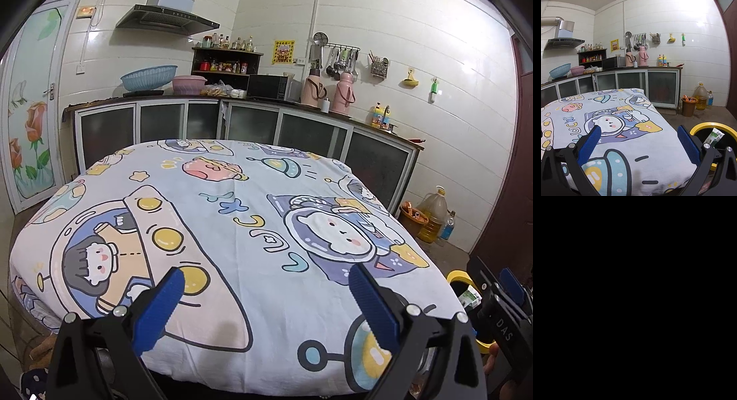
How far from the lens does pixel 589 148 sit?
74mm

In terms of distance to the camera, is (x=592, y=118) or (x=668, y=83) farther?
(x=668, y=83)

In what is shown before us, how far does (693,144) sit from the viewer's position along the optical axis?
0.223 feet

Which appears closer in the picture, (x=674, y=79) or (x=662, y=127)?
(x=662, y=127)

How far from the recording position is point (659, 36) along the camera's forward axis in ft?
5.29

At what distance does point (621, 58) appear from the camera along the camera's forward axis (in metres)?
1.90

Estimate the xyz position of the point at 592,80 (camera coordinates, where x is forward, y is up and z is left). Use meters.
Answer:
(1.934, 0.399, 1.059)

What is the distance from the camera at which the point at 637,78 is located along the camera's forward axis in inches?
58.83

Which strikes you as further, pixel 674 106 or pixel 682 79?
pixel 682 79

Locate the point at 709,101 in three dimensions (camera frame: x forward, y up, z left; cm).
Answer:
(145.5, -7.1, -137.7)

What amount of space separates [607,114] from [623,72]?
49.13 inches

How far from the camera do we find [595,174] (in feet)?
0.43

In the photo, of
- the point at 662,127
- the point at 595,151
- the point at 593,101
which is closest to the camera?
the point at 595,151

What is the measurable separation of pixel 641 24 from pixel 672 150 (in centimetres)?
228.8

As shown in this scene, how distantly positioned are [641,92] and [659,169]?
2.257 feet

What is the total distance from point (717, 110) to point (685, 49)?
1.35m

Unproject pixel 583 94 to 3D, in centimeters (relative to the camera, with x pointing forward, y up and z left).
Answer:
(76.1, 2.9, 51.1)

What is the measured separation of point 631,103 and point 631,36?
6.377ft

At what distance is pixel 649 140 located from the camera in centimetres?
24.1

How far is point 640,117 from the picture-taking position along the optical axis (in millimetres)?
377

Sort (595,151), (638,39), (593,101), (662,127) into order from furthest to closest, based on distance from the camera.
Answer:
(638,39), (593,101), (662,127), (595,151)

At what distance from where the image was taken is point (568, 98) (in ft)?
2.16

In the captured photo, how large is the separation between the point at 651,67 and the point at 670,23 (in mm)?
1198
